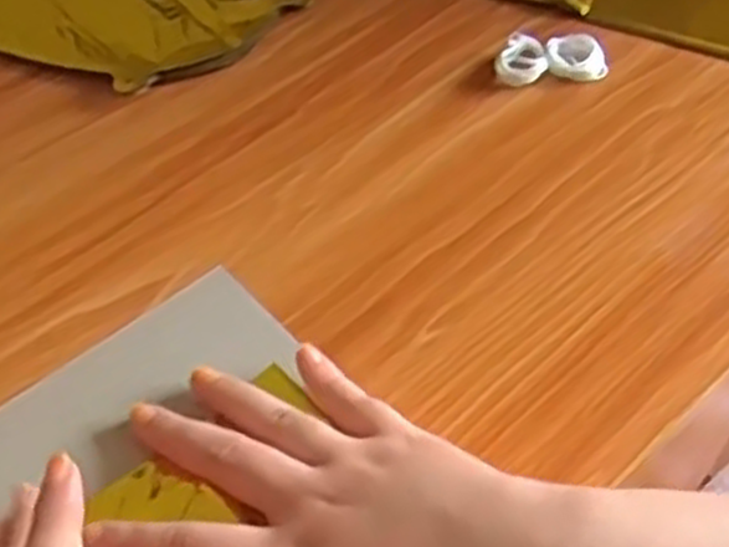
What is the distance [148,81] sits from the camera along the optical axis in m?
0.509

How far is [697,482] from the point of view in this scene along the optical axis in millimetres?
1073

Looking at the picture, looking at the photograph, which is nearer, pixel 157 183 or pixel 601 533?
pixel 601 533

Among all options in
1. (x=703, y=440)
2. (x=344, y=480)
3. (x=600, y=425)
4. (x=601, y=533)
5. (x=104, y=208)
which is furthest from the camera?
(x=703, y=440)

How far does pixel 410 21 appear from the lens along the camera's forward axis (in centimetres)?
53.9

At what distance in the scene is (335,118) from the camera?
0.499 metres

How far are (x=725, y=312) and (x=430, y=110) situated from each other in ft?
0.585

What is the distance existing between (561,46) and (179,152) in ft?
0.671

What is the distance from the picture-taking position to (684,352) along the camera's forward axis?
0.418 meters

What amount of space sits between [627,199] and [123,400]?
0.808ft

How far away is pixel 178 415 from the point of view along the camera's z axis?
386 millimetres

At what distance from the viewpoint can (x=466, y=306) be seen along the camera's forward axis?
0.435m

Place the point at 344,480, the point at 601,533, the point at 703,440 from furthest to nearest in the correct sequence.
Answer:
the point at 703,440 > the point at 344,480 > the point at 601,533

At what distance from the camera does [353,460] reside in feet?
1.172

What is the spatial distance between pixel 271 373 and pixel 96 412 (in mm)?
71

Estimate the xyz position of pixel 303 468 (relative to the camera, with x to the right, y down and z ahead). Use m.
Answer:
(-0.022, 0.069, 0.357)

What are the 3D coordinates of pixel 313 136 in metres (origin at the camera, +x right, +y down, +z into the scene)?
(-0.025, -0.067, 0.492)

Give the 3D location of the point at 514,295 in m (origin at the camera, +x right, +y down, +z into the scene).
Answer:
(0.067, 0.010, 0.439)

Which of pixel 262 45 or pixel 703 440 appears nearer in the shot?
pixel 262 45

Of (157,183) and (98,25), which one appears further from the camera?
(98,25)

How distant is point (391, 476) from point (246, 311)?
118 mm

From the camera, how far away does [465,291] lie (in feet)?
1.442

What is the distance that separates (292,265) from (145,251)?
0.214 ft
